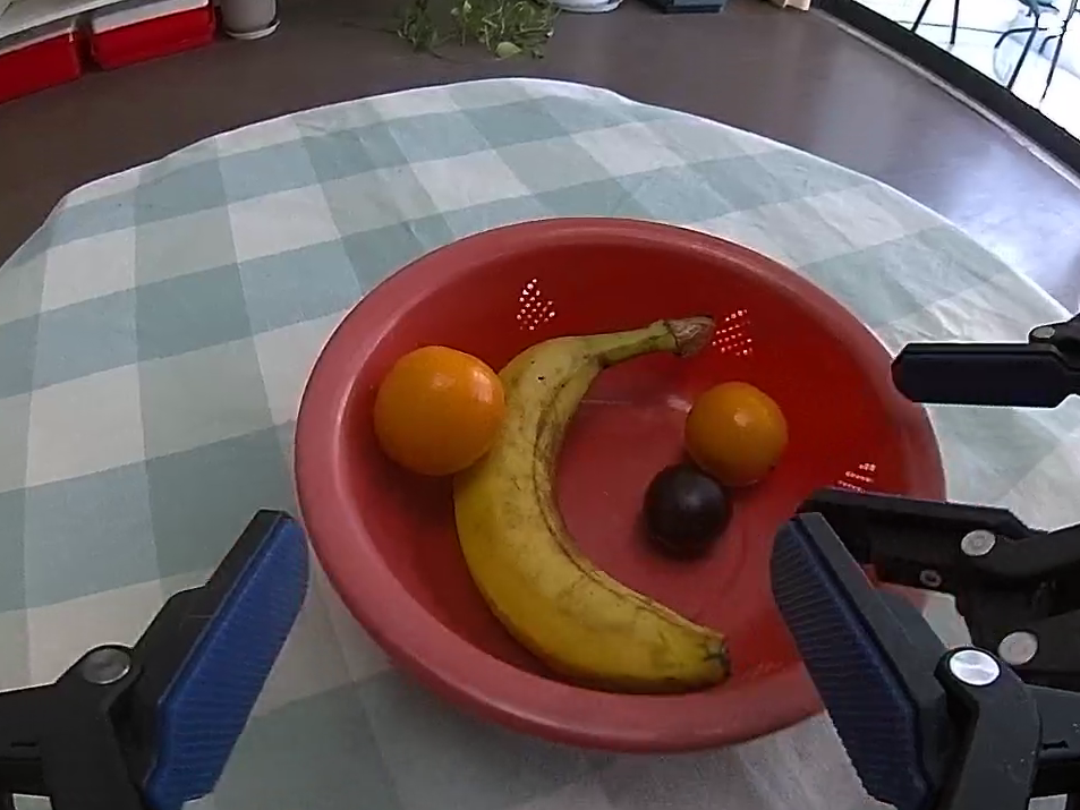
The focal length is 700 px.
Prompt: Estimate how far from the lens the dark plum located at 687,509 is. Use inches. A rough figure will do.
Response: Somewhere near 9 in.

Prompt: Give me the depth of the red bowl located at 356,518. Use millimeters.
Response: The red bowl located at 356,518 sits about 169 mm away.

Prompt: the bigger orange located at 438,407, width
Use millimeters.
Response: It measures about 38 mm.

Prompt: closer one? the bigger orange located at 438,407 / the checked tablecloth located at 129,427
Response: The closer one is the bigger orange.

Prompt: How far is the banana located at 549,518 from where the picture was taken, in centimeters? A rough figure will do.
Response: 20 cm.

